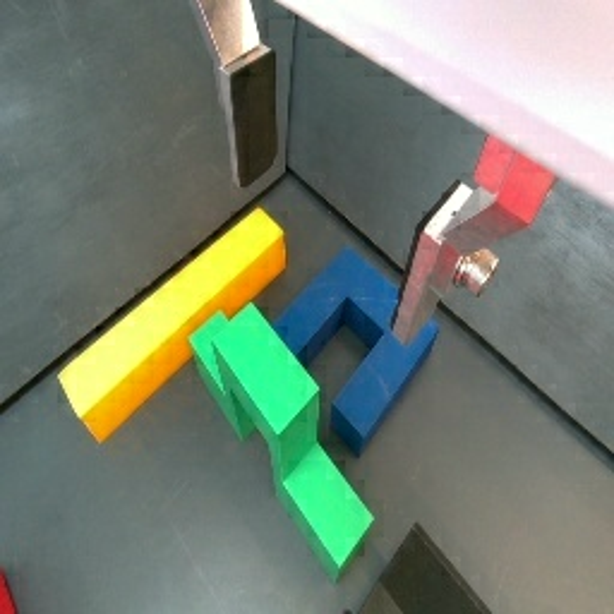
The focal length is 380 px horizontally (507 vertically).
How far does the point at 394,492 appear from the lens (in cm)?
27.5

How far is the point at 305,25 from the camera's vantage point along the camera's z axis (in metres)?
0.419

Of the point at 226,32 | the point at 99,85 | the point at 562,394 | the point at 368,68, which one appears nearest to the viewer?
the point at 226,32

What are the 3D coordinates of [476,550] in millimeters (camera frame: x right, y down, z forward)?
(122, 125, 257)

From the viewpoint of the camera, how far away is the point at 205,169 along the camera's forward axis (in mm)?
379

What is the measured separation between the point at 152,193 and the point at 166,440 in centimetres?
17.4

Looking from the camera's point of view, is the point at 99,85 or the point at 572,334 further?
the point at 99,85

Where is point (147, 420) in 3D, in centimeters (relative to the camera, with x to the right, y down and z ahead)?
(-12.3, 6.7, 30.1)

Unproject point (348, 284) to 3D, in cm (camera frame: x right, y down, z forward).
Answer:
(4.2, -1.7, 32.5)

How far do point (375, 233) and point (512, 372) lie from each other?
156mm

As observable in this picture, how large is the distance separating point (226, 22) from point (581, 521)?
32.6 cm

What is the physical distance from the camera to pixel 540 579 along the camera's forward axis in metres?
0.249

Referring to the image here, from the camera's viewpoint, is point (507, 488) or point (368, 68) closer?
point (507, 488)

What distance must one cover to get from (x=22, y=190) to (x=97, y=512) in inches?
7.87

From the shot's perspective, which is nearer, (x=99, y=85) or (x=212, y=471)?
(x=212, y=471)

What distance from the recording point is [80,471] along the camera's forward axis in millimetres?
283

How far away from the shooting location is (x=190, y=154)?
1.218 feet

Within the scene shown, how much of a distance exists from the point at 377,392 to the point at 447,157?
18.0 cm

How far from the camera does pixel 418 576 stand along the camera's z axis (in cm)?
22.8

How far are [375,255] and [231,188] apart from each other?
6.26 inches

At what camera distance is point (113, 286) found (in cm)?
34.0

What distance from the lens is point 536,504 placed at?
10.64 inches

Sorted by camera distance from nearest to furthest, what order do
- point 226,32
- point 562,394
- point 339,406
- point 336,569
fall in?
point 226,32 → point 336,569 → point 339,406 → point 562,394
